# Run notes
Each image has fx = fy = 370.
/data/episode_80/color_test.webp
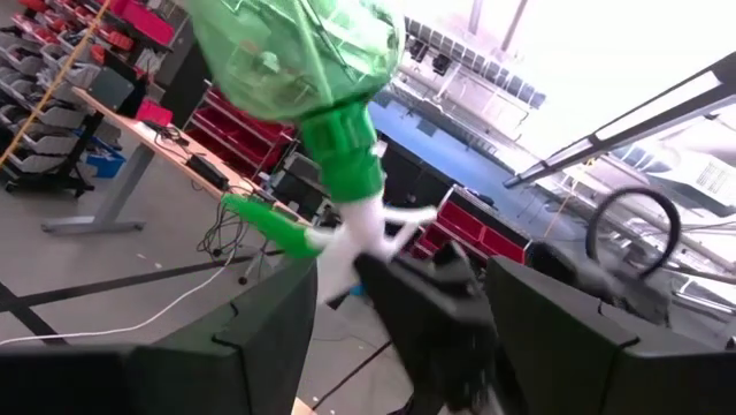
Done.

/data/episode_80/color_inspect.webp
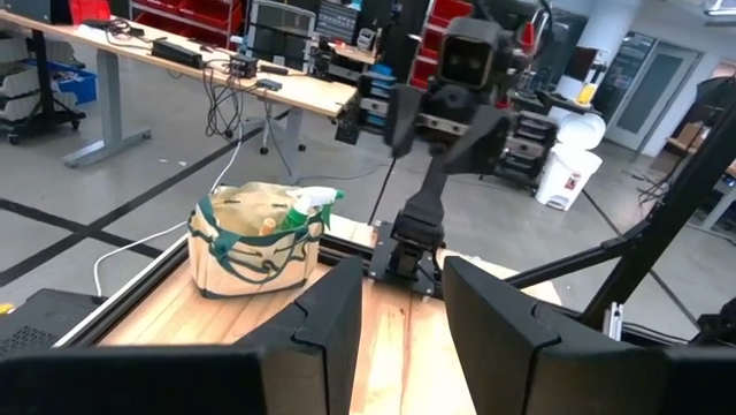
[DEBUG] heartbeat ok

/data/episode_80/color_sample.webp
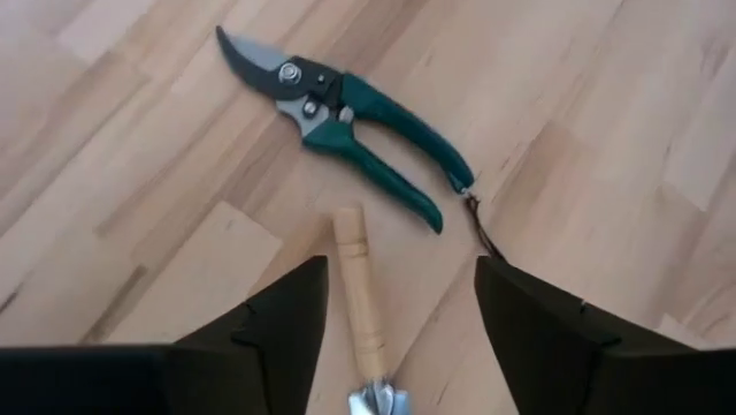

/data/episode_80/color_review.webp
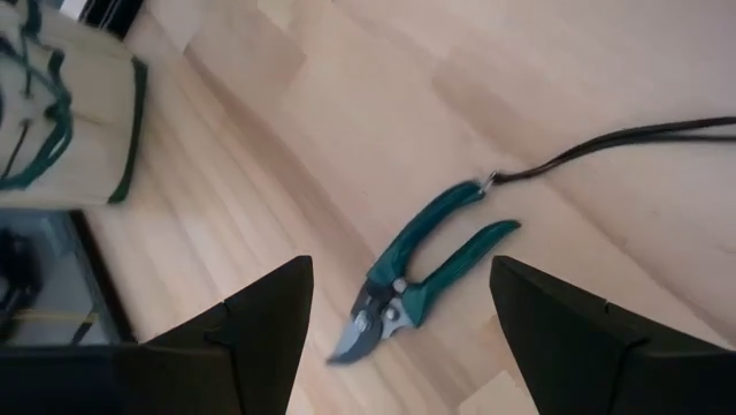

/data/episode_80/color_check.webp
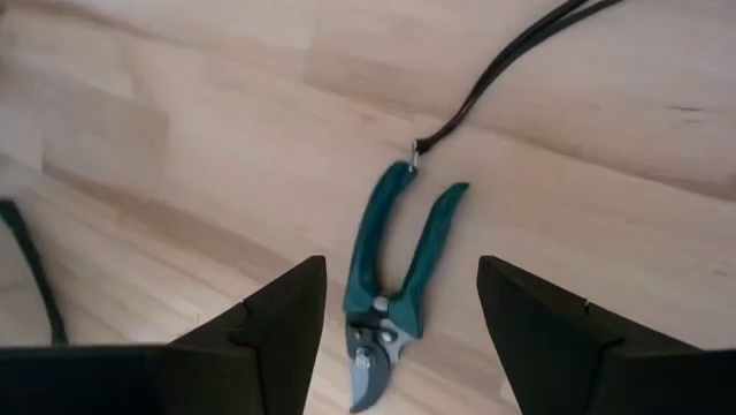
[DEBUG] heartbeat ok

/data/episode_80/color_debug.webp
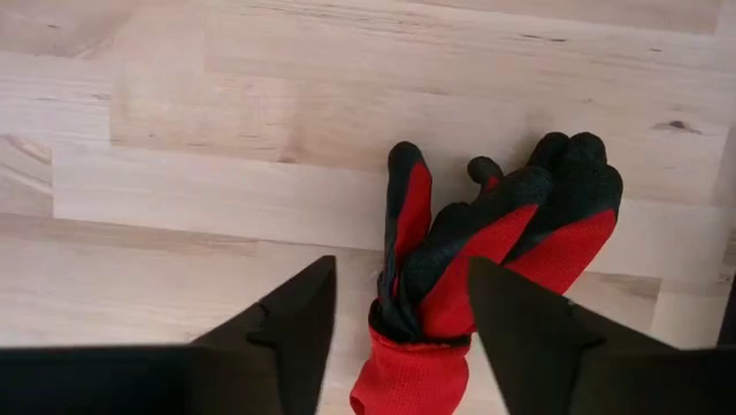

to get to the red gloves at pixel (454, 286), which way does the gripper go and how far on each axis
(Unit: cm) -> right: 2.6, down: 3.0, forward: 4.4
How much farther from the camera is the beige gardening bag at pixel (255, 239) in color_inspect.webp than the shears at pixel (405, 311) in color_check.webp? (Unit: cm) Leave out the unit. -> 29.7
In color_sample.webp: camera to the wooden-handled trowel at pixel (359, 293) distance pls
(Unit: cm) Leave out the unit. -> 19.2
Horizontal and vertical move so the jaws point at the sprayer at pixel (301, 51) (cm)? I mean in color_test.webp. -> left: 3.8, up: 6.4
